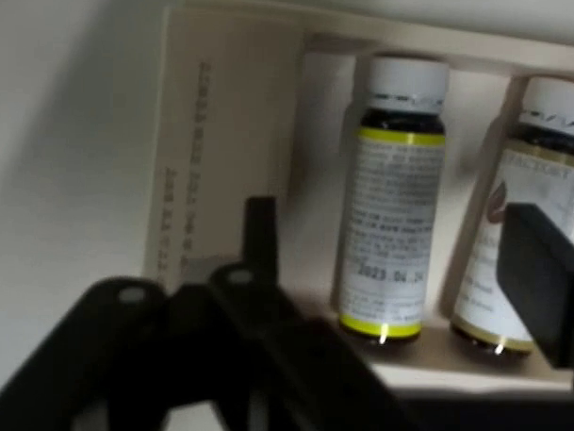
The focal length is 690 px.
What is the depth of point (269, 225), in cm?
14.7
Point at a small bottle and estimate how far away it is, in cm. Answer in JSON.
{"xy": [400, 135], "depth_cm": 18.8}
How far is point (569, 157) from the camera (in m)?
0.190
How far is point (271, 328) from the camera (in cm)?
10.1
